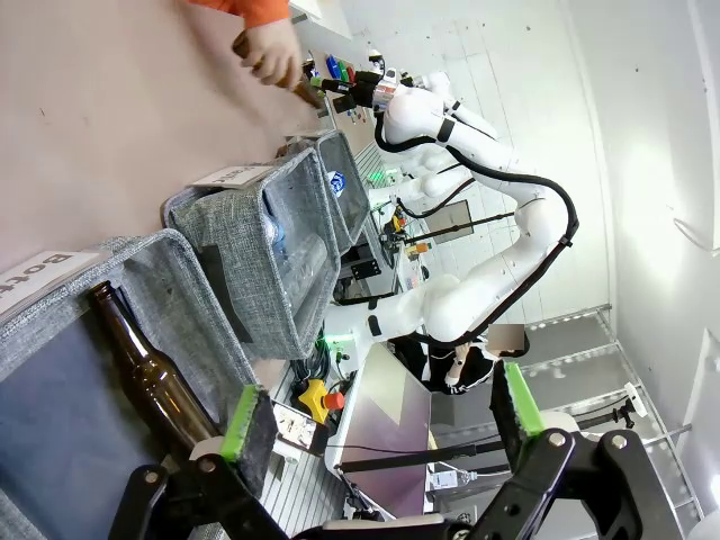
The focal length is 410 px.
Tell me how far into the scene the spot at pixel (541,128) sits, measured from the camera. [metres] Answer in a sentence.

In this image, the depth of the spot at pixel (541,128) is roughly 2.729 m.

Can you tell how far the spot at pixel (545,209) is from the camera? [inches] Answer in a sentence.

In this image, the depth of the spot at pixel (545,209) is roughly 31.3 in.

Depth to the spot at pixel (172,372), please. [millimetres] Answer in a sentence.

From the viewpoint of this photo, the spot at pixel (172,372) is 321 mm away.

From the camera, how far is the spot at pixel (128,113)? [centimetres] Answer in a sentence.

The camera is separated from the spot at pixel (128,113) by 37.8 cm.

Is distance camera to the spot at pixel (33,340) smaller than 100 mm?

no

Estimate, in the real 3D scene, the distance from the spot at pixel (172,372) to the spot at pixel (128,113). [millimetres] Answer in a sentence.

The actual distance between the spot at pixel (172,372) and the spot at pixel (128,113) is close to 288 mm.

